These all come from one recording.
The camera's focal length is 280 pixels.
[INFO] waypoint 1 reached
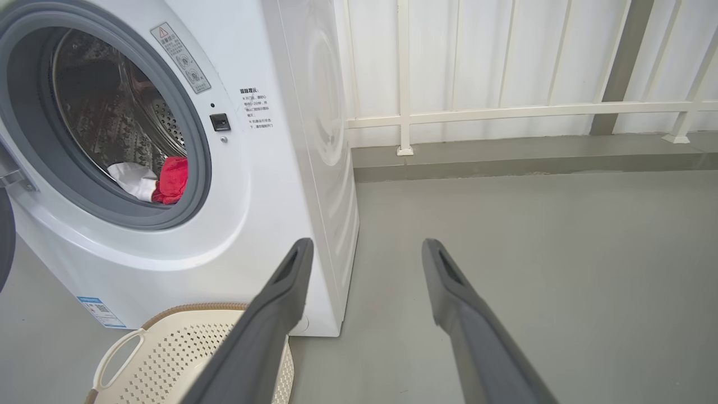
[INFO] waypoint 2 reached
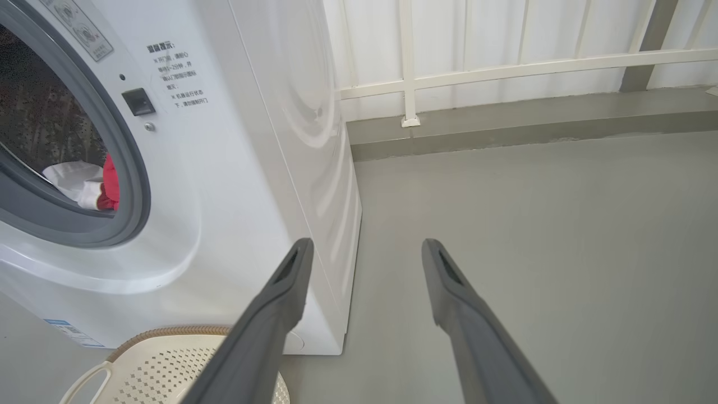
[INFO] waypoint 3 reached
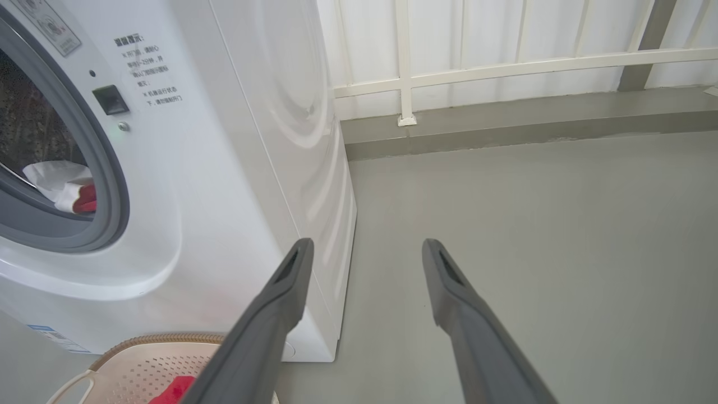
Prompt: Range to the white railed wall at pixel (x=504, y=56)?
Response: 37.3 inches

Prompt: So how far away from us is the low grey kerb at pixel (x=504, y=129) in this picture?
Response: 36.1 inches

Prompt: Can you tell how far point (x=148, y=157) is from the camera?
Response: 9.8 inches

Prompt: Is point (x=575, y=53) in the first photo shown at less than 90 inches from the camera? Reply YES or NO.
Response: YES

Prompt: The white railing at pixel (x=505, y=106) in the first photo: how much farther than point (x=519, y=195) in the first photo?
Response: 7.1 inches

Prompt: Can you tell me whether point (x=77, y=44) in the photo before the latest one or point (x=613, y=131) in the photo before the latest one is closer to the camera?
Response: point (x=77, y=44) in the photo before the latest one

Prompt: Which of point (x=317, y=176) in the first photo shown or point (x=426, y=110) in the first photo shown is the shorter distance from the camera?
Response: point (x=317, y=176) in the first photo shown

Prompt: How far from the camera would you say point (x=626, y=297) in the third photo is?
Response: 18.5 inches

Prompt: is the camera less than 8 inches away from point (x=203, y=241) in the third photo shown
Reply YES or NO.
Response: NO

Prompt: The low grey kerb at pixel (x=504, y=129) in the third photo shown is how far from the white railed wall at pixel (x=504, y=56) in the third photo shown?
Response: 10.6 inches

